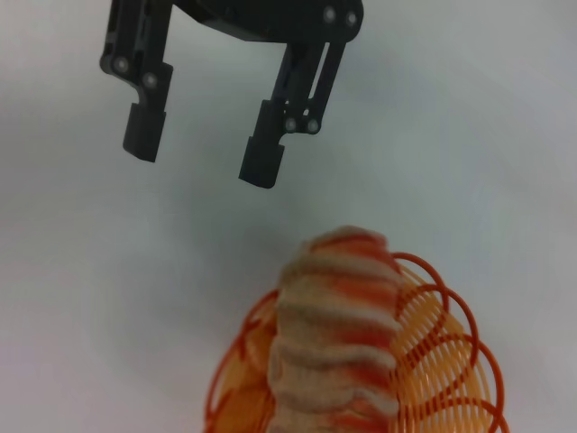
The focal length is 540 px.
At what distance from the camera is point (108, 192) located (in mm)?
283

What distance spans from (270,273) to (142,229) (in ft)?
0.231

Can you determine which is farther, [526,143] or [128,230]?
[526,143]

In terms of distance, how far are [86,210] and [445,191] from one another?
0.697ft

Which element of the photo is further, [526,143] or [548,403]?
[526,143]

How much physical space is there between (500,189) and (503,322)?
0.088 meters

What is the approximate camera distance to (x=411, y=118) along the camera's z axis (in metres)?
0.358

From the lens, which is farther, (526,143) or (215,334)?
(526,143)

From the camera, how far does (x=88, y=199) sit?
279 mm

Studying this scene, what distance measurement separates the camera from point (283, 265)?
297 mm

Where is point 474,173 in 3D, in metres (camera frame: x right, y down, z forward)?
(0.117, -0.029, 0.357)

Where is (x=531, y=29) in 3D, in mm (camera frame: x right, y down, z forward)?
(181, -144, 420)

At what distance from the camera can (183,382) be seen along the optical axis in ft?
0.861

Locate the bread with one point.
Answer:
(335, 335)

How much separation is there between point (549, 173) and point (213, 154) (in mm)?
231

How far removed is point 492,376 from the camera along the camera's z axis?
1.025 ft

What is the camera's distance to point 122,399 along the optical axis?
0.828ft

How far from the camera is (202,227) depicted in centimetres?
29.1
